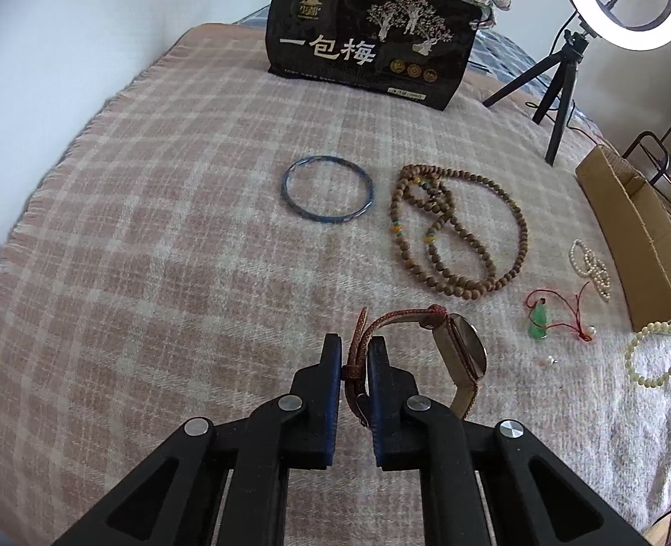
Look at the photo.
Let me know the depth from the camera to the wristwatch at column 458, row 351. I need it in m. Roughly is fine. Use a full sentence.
From the viewpoint of this photo, the wristwatch at column 458, row 351 is 0.11 metres away.

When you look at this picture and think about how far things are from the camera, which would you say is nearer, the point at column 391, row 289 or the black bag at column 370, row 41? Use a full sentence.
Between the point at column 391, row 289 and the black bag at column 370, row 41, the one closer to the camera is the point at column 391, row 289.

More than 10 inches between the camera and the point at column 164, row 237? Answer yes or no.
no

